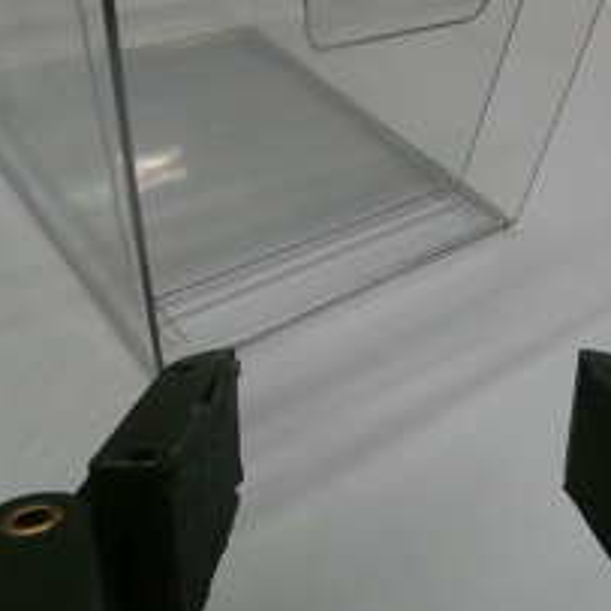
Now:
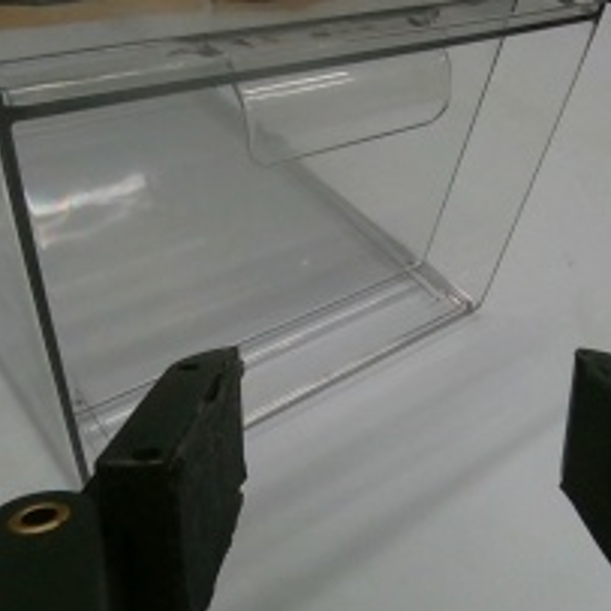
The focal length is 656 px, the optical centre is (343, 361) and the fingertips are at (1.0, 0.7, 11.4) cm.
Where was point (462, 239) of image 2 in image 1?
[495, 163]
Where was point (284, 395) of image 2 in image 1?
[331, 294]
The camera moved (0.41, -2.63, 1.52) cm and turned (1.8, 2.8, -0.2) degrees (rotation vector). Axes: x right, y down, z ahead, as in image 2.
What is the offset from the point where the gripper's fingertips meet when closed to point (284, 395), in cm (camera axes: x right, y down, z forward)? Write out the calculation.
Match in image 1: (331, 294)
Lens distortion: small
Without the rotation = (331, 294) rotated by (-1.8, -2.8, 0.2) degrees = (299, 315)
Disparity in y = 315 - 395 = -80 px
Pixels from centre = 315 - 361 = -46 px
Depth = (focal length * move down - pixels from centre * move ahead) / disparity = (656 * (-2.63) - (-46) * 1.52) / (-80) = (-1725.28 - (-69.92)) / (-80) = -1655.36 / (-80) = 20.7 cm
Right of the camera = (x - centre x) * depth / focal length = (284 - 343) * 20.7 / 656 = -1.9 cm
Down from the camera = (y - centre y) * depth / focal length = (395 - 361) * 20.7 / 656 = 1.1 cm
Offset = (right, down, depth) - fingertips = (-1.9, 1.1, 20.7) - (1.0, 0.7, 11.4) = (-2.9, 0.4, 9.3) cm
Between the fingers? no
